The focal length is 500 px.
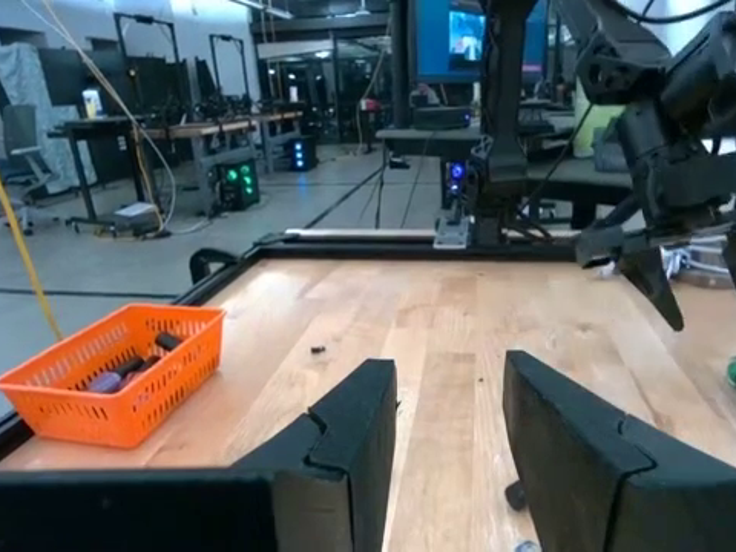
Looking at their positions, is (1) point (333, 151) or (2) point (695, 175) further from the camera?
(1) point (333, 151)

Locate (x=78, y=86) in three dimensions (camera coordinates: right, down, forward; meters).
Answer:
(-2.208, -1.452, 3.942)

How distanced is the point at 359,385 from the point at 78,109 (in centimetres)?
465.1

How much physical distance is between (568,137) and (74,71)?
3.99 m

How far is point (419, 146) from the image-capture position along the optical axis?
1.27 meters

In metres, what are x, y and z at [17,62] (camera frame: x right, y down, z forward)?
(-2.651, -1.623, 3.933)

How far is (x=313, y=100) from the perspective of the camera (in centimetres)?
460.1

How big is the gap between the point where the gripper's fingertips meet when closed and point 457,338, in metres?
0.42

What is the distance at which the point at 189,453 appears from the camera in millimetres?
378

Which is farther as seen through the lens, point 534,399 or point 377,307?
point 377,307

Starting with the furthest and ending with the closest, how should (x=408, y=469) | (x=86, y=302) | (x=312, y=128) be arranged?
(x=312, y=128) → (x=86, y=302) → (x=408, y=469)

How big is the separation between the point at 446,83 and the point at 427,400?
1065mm

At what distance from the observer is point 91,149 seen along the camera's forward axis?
4142mm

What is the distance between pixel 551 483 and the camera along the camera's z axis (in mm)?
78

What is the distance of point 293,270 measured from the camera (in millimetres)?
753

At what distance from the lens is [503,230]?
770mm

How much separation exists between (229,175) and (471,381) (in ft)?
12.29

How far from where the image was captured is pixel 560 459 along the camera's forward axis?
0.244 ft

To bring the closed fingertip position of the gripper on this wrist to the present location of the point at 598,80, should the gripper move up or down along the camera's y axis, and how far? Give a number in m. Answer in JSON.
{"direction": "up", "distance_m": 0.205}

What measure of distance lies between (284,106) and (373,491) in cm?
482.9

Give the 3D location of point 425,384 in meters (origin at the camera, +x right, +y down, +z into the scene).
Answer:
(0.052, 0.097, 0.444)

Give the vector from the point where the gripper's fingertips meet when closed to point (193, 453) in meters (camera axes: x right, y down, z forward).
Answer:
(-0.147, 0.112, 0.270)

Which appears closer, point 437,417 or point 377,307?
point 437,417

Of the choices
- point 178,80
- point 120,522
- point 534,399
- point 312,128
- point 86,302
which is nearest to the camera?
point 120,522

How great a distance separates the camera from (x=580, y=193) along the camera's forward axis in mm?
1029

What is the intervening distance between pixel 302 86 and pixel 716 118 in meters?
4.56

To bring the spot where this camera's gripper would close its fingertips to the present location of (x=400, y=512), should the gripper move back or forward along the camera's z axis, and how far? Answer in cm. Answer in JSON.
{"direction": "forward", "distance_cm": 20.1}
